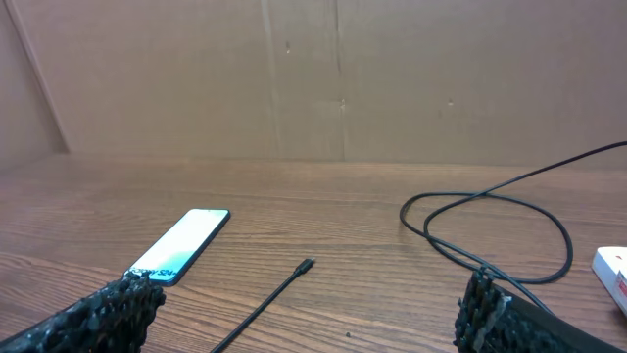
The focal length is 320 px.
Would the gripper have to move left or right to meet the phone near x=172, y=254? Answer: Left
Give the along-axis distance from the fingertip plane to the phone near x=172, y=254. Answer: 261 millimetres
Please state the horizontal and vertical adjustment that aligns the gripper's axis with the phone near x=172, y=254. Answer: Left: 182 millimetres, then down: 196 millimetres
